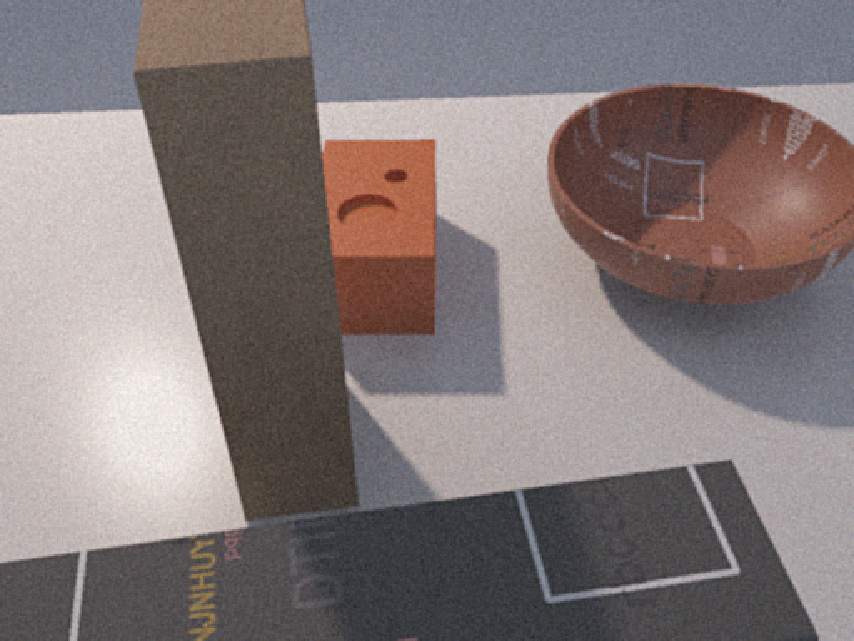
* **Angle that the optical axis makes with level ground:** 44 deg
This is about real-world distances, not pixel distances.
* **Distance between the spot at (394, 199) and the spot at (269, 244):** 194 millimeters
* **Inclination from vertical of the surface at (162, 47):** 90 deg
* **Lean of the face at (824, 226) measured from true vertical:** 44 deg
